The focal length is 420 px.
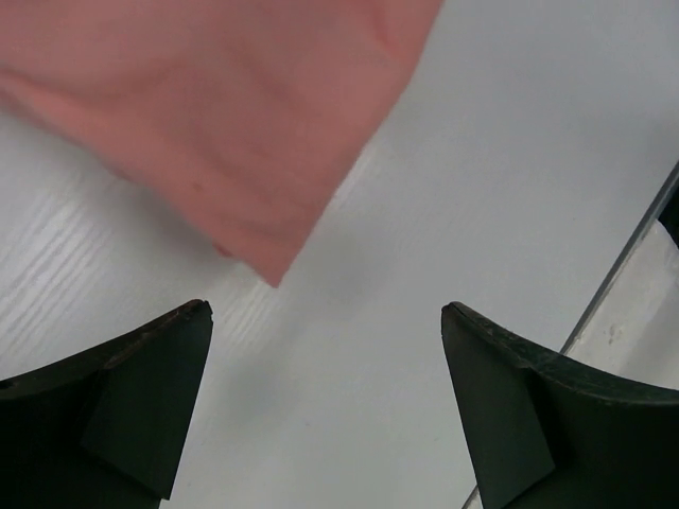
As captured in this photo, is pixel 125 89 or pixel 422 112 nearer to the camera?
pixel 125 89

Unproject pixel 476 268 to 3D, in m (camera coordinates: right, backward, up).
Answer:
(0.104, -0.320, -0.006)

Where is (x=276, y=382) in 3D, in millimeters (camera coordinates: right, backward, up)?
(-43, -269, -79)

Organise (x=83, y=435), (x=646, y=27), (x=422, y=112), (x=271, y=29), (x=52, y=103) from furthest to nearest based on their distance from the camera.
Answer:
(x=646, y=27), (x=422, y=112), (x=271, y=29), (x=52, y=103), (x=83, y=435)

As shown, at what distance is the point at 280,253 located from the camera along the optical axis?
20.3 cm

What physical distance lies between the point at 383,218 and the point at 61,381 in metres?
0.22

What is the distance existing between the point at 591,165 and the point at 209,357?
1.115ft

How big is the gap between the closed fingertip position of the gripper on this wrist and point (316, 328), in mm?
128

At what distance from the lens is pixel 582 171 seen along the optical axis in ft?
1.14

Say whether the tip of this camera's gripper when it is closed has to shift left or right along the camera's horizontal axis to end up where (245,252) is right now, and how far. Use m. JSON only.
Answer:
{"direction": "left", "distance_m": 0.039}

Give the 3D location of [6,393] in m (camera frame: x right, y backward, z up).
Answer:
(-0.056, -0.069, -0.022)

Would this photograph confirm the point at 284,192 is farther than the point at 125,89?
Yes

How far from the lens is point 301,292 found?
0.866 ft

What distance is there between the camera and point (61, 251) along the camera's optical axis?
0.21 metres

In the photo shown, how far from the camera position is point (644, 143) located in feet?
1.23

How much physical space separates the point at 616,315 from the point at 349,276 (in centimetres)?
29.8

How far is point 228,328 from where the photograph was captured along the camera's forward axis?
24.9 centimetres

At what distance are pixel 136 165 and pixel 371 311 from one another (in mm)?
176

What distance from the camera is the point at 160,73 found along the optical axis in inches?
6.45

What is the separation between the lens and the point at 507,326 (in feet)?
1.14

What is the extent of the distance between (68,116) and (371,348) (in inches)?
8.68

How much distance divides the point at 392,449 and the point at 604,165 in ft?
0.98

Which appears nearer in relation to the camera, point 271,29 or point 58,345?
point 271,29

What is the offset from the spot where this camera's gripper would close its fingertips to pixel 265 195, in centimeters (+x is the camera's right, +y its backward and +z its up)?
(-2.9, -4.0, 4.6)

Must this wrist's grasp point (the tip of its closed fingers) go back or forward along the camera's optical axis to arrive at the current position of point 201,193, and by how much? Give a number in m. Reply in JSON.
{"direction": "forward", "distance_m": 0.028}

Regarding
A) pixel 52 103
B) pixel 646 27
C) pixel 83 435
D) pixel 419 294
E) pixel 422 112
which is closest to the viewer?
pixel 83 435

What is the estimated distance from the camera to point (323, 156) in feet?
0.66
